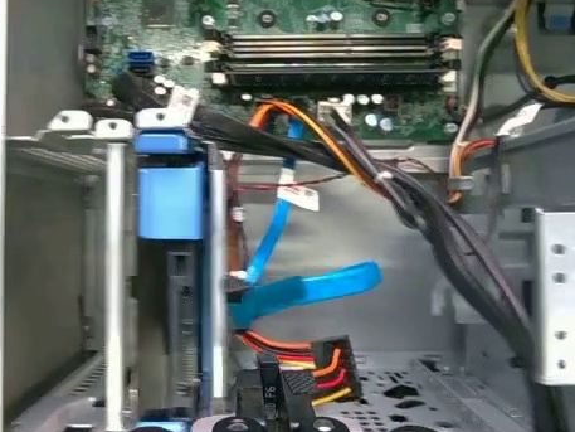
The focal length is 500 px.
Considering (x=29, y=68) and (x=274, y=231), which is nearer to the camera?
(x=29, y=68)

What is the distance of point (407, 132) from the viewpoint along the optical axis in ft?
1.08

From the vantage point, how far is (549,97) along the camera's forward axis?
30.1 centimetres

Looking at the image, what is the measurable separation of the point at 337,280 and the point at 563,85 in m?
0.24

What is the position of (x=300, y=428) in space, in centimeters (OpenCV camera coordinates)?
(0.3, 4.8, 11.6)

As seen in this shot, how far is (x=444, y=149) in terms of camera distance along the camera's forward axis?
337 millimetres

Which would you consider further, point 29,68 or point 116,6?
point 116,6

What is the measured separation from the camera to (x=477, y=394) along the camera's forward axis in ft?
0.97

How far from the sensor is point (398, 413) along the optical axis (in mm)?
264

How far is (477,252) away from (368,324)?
12.1cm

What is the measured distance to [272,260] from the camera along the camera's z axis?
0.34m

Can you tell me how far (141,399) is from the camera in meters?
0.18

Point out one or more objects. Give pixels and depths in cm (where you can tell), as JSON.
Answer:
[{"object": "blue flat cable", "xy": [311, 289]}, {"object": "cage", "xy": [53, 271], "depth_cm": 27.1}]

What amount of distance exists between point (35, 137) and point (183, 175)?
0.191 ft

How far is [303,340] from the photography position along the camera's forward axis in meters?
0.34

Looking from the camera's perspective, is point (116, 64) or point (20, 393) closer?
point (20, 393)

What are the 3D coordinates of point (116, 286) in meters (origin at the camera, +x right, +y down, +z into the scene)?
(-0.064, 0.026, 0.182)

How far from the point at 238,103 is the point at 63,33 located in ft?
0.37
